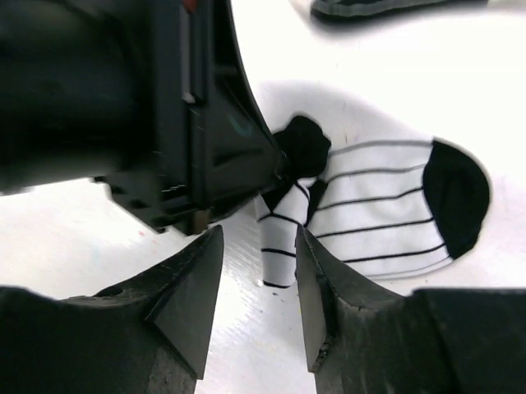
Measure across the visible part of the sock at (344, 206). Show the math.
Real size ≈ 13.6 cm
Opposite edges: (258, 213), (489, 195)
Apparent size = sqrt((489 - 258)^2 + (213 - 195)^2) = 232 px
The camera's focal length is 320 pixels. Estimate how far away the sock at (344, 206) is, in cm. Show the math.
Distance from the camera = focal length * real size / apparent size = 320 * 13.6 / 232 = 18.8 cm
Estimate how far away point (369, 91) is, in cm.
21.3
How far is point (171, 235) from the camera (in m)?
0.218
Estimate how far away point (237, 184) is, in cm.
15.7
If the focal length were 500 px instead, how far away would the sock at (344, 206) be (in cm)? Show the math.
Distance from the camera = focal length * real size / apparent size = 500 * 13.6 / 232 = 29.3 cm
